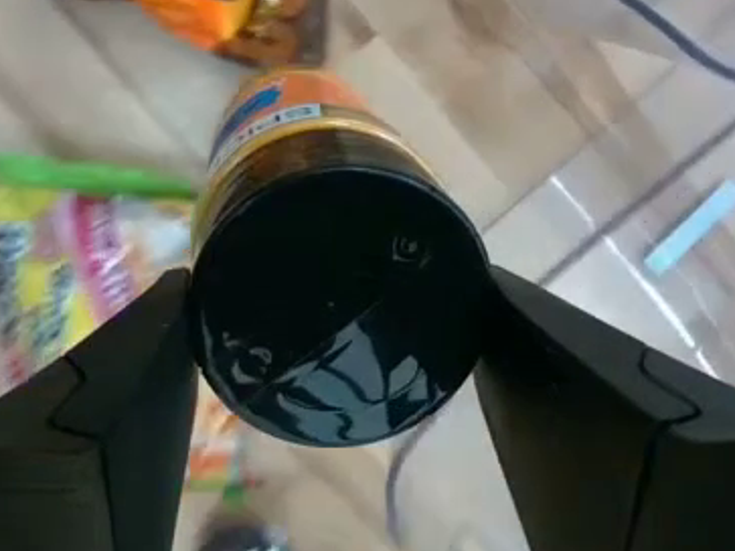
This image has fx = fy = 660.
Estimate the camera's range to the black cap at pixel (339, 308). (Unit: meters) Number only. 0.094
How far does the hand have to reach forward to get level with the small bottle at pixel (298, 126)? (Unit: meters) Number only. 0.014
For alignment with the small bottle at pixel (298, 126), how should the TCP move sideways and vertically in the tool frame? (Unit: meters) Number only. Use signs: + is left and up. [+0.008, +0.027]
